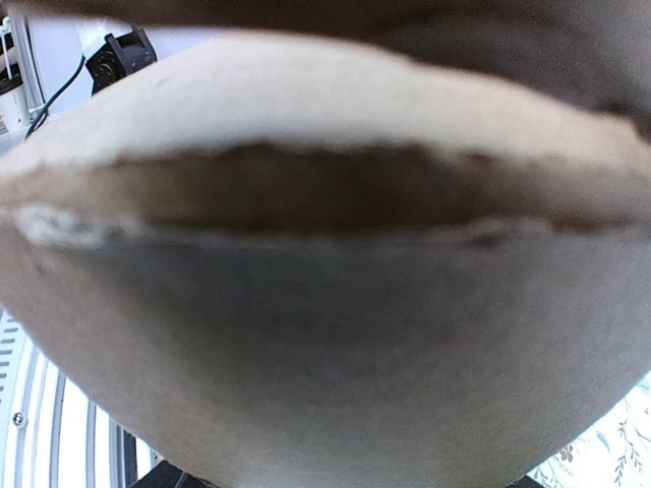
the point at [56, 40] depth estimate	436 millimetres
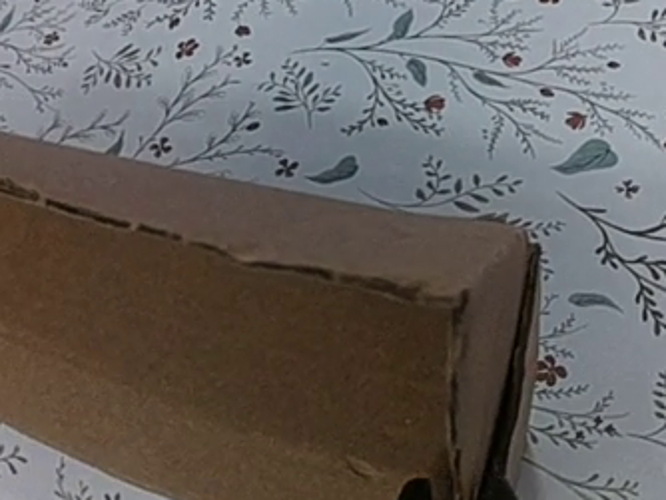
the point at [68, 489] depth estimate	308 millimetres
